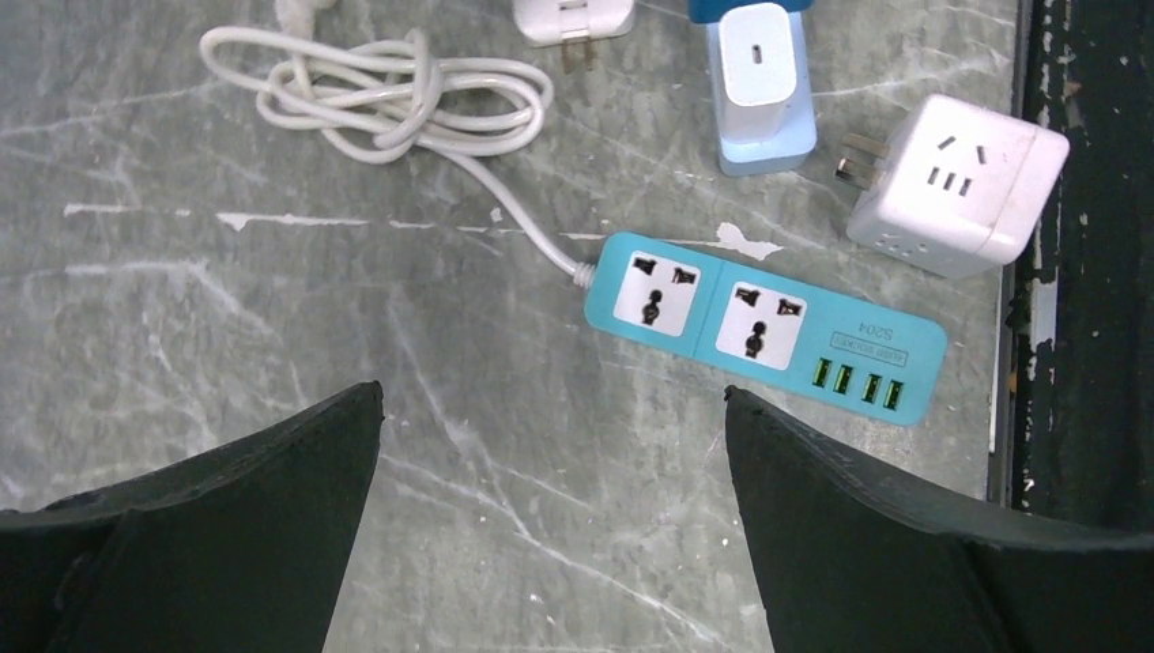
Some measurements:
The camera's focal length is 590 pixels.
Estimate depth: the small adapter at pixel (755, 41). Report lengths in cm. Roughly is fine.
Approximately 24 cm.
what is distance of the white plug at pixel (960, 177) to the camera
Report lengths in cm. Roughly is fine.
I'd estimate 23 cm.
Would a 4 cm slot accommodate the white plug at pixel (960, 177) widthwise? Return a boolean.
False
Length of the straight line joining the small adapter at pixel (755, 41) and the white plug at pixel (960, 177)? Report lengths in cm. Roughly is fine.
roughly 10 cm
